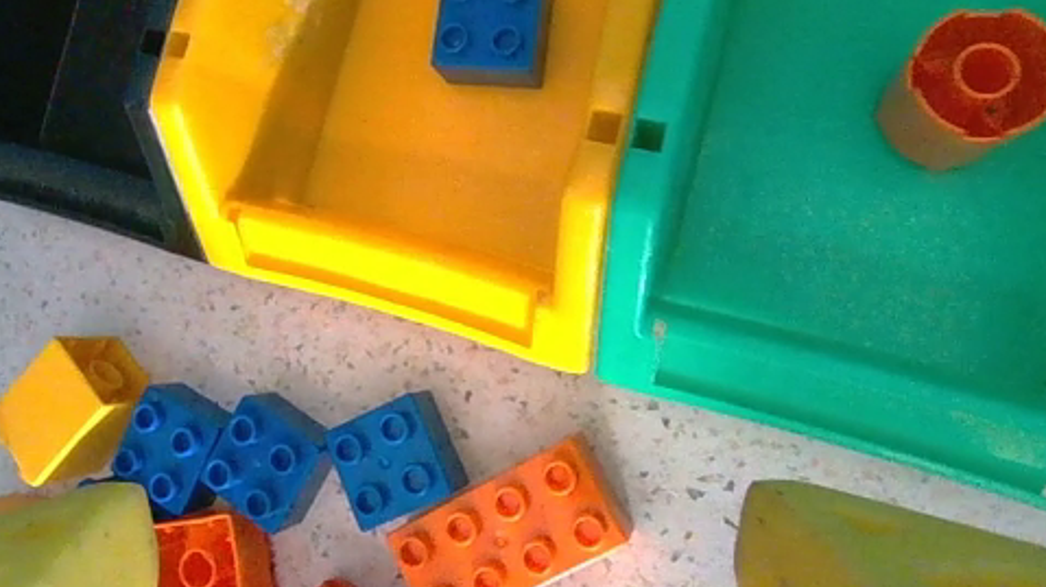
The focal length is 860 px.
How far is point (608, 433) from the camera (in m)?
0.254
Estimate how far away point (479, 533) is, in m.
0.243
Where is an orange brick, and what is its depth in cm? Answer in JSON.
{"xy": [507, 537], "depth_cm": 24.0}
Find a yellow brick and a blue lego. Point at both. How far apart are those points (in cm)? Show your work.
Yellow brick: pixel (68, 406), depth ≈ 27.6 cm
Blue lego: pixel (496, 27), depth ≈ 25.8 cm
Offset across the image ≈ 18.2 cm
Depth offset = 27.6 − 25.8 = 1.8 cm
Straight-line distance = √(offset across the image² + depth offset²) = √(18.2² + 1.8²) = 18.3 cm
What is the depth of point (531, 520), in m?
0.239
